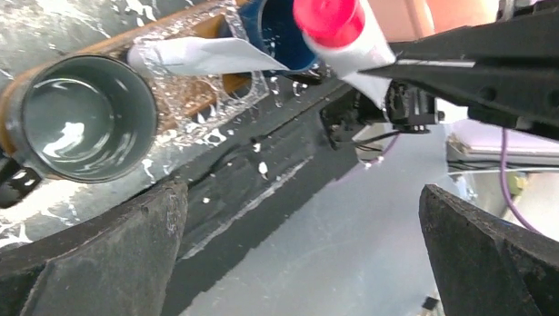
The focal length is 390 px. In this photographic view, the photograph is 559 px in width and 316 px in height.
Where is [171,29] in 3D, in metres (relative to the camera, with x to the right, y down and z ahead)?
(-0.087, -0.104, 0.320)

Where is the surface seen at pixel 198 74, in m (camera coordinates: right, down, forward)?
(-0.064, -0.067, 0.315)

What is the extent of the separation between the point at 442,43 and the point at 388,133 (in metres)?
0.470

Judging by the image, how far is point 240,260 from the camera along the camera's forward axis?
19.96 inches

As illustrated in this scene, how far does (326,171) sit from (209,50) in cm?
36.3

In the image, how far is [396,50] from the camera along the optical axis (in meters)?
0.223

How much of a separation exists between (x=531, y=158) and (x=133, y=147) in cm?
75.3

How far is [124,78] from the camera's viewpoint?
306mm

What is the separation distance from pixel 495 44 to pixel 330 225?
46.2cm

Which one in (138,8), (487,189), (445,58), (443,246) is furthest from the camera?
(487,189)

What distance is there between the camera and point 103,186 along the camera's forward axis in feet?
1.304

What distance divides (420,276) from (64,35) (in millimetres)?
750

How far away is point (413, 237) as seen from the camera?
0.781 meters

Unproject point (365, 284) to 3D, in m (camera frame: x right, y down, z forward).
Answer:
(0.152, 0.221, 0.686)

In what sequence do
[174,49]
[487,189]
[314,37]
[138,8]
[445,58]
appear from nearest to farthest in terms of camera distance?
[314,37] → [445,58] → [174,49] → [138,8] → [487,189]

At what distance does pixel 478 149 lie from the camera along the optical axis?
0.839 m

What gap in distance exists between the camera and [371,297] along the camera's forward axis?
69.9 centimetres

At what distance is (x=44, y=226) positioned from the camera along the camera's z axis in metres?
0.366

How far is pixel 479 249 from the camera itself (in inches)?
3.71

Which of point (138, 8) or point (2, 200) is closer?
point (2, 200)

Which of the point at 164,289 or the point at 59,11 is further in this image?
the point at 59,11

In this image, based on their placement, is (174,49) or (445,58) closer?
(445,58)
